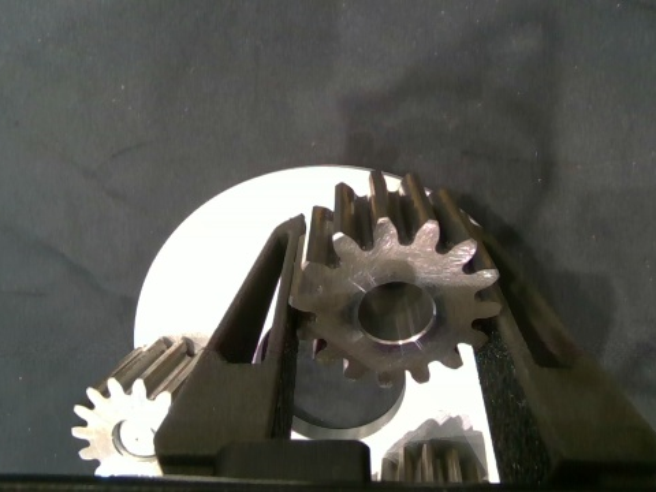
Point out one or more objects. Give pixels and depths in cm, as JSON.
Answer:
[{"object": "round silver metal base plate", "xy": [213, 260], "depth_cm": 14.4}, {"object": "matching small spur gear", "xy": [125, 424], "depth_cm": 13.3}, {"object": "small silver blunt-toothed spur gear", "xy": [394, 297], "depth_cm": 9.8}]

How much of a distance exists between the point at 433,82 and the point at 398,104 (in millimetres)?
11

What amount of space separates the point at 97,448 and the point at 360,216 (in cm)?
11.0

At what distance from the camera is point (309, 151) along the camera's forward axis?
0.133 meters

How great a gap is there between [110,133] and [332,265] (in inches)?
3.79

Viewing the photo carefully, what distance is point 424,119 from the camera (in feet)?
0.410

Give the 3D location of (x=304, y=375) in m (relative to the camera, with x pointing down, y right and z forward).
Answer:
(0.045, -0.008, 0.155)

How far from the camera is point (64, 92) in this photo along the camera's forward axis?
0.141 metres

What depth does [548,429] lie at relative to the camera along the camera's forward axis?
6.7 centimetres

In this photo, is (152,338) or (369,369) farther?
(152,338)

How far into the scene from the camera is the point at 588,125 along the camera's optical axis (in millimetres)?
119

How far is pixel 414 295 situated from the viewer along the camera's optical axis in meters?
0.096

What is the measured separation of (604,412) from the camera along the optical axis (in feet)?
0.224

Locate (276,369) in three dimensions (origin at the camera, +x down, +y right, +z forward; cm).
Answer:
(2.1, -0.9, 7.5)

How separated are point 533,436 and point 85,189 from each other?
5.78 inches

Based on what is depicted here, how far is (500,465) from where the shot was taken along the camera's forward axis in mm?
85

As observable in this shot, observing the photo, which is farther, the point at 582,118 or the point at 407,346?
the point at 582,118

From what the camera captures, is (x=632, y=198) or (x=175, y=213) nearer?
(x=632, y=198)
